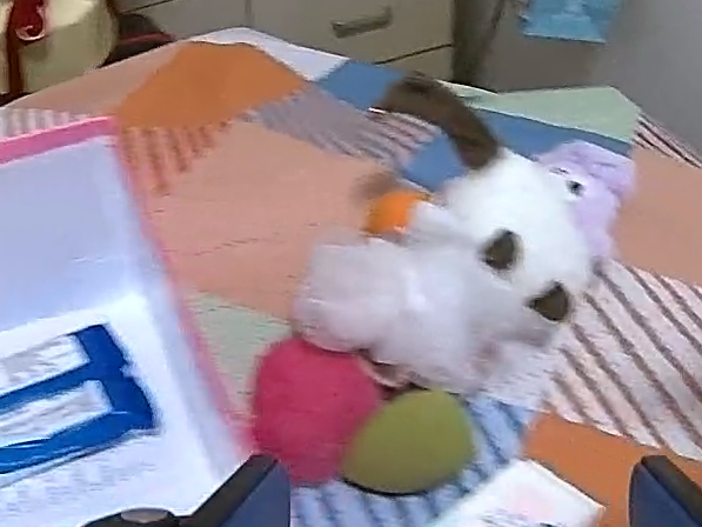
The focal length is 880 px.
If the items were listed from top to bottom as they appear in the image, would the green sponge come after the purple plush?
yes
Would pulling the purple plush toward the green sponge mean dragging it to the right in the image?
no
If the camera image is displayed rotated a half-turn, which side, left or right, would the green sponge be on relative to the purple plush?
right
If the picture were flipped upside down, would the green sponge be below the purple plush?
no
